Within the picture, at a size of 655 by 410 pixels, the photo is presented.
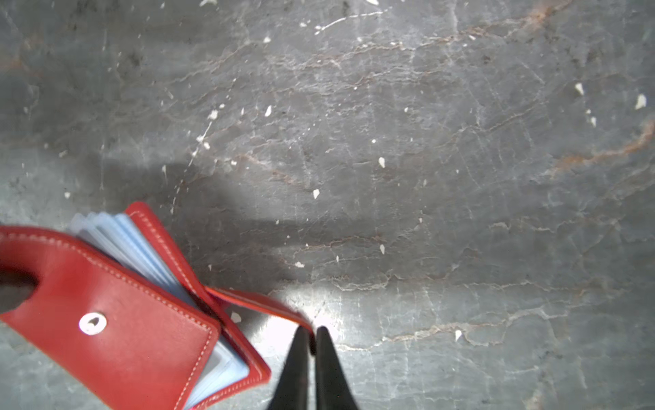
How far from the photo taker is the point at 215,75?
0.518 feet

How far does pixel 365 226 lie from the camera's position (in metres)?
0.16

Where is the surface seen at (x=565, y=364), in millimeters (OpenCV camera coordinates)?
(184, 108, 168)

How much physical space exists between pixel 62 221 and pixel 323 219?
176mm

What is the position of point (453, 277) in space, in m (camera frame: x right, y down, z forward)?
(0.100, 0.049, 0.165)

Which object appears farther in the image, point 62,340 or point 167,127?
point 167,127

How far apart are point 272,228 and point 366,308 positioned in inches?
3.34

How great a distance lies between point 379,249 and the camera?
6.42 inches

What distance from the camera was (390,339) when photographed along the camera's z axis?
164 mm

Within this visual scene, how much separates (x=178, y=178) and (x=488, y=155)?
21.8 cm

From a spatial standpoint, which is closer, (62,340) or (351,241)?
(62,340)

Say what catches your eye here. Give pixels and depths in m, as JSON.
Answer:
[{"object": "snap strap", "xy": [259, 301], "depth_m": 0.151}]

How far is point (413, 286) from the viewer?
16.4 cm

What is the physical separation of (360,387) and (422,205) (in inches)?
5.07

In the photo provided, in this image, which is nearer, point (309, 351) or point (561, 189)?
point (309, 351)

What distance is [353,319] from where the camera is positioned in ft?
0.54

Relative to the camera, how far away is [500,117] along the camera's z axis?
0.541 ft

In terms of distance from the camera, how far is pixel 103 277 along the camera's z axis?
0.10 m
